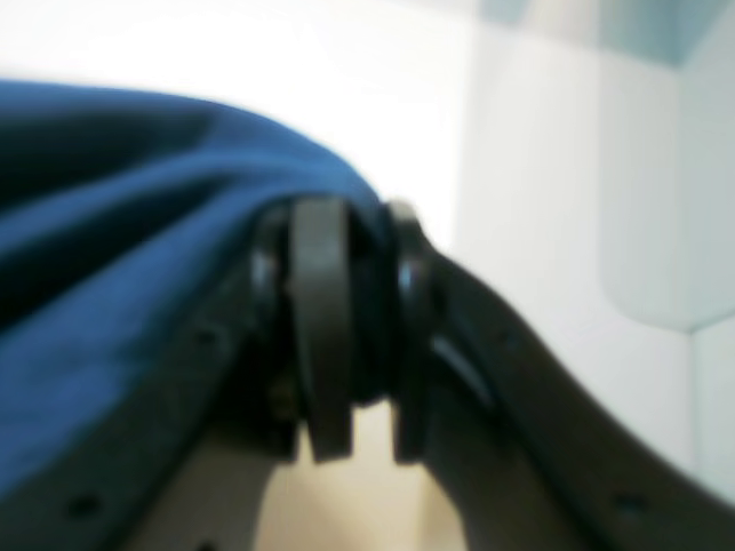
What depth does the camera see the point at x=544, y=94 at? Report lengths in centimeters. 40.1cm
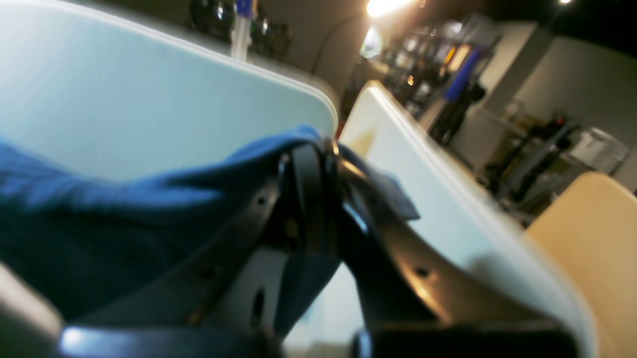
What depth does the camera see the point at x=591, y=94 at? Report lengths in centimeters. 347.7cm
